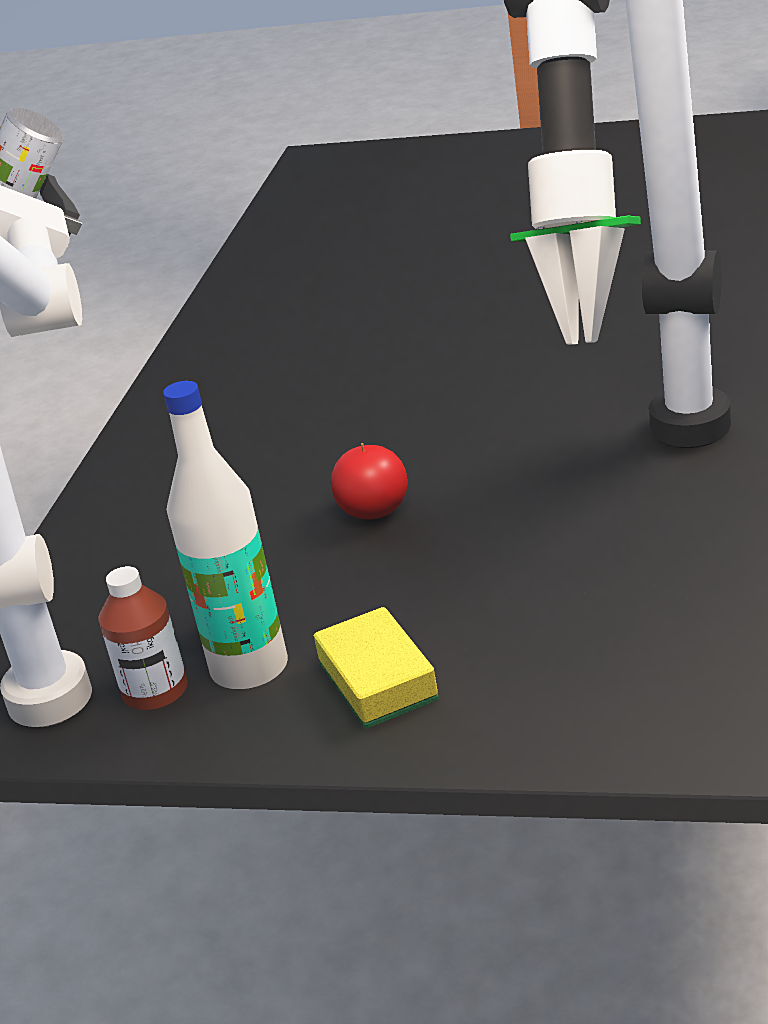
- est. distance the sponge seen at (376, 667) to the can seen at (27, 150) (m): 0.72
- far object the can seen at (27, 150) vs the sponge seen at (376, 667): can
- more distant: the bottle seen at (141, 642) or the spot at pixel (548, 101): bottle seen at (141, 642)
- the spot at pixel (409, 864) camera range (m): 2.27
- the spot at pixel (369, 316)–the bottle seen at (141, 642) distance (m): 0.80
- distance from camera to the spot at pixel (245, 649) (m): 1.50
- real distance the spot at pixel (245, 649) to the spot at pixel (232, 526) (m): 0.13
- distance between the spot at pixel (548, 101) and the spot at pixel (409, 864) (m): 1.31
